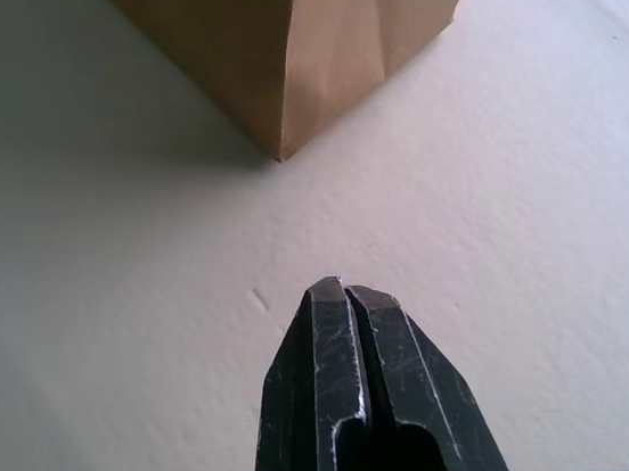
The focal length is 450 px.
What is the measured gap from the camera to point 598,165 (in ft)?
0.596

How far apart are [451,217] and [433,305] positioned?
34mm

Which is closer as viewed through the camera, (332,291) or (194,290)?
(332,291)

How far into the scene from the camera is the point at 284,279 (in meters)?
0.147

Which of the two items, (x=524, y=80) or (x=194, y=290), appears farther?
(x=524, y=80)

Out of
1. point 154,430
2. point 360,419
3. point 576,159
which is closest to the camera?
point 360,419

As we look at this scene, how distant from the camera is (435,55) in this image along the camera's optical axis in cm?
19.1

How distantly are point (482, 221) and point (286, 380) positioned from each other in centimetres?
12.3

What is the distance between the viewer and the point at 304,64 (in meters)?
0.122

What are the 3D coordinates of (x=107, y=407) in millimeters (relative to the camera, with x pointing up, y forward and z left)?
(-49, 125, 59)

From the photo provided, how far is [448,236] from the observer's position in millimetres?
162

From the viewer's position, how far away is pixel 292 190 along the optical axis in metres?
0.160

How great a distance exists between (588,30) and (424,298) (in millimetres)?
158

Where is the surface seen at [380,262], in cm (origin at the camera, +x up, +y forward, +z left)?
(-0.9, 15.5, -2.2)

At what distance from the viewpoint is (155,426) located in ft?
0.410

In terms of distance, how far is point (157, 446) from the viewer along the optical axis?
4.85 inches

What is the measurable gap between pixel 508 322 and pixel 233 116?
0.397 ft

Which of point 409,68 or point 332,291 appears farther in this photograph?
point 409,68

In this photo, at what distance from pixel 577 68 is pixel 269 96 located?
0.488 feet

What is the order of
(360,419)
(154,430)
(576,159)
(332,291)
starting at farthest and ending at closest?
(576,159) → (154,430) → (332,291) → (360,419)

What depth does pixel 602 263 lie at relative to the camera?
16.5 cm

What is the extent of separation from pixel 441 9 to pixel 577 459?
158mm

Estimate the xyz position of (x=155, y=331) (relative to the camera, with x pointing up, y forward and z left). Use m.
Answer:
(-0.029, 0.135, 0.048)
